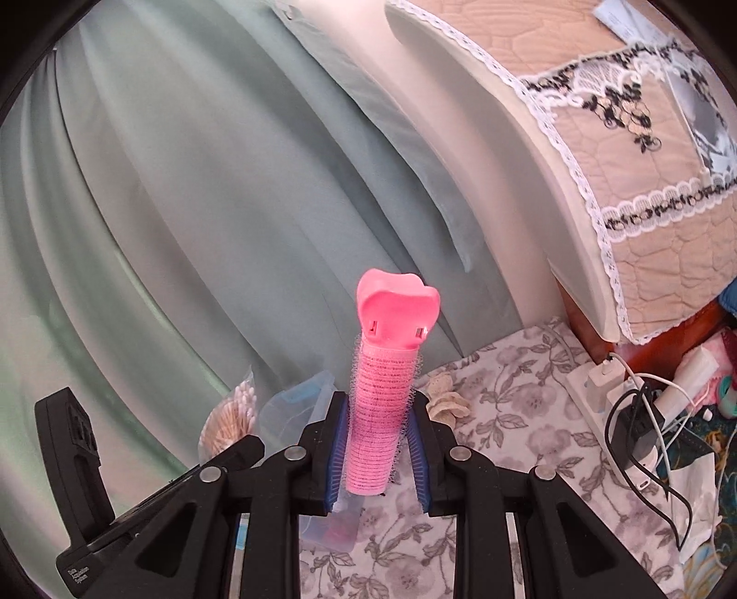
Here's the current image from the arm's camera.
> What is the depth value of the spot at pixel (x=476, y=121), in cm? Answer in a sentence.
The depth of the spot at pixel (x=476, y=121) is 31 cm.
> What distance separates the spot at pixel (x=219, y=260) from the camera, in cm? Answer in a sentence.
The spot at pixel (x=219, y=260) appears at a camera distance of 44 cm.
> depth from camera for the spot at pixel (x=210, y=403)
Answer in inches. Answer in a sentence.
The spot at pixel (x=210, y=403) sits 21 in from the camera.
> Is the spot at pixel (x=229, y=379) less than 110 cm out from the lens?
yes
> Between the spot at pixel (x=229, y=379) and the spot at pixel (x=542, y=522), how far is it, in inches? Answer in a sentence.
The actual distance between the spot at pixel (x=542, y=522) and the spot at pixel (x=229, y=379) is close to 25 in.
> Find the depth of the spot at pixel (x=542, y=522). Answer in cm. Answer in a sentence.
Seen from the camera, the spot at pixel (x=542, y=522) lies at a depth of 5 cm.
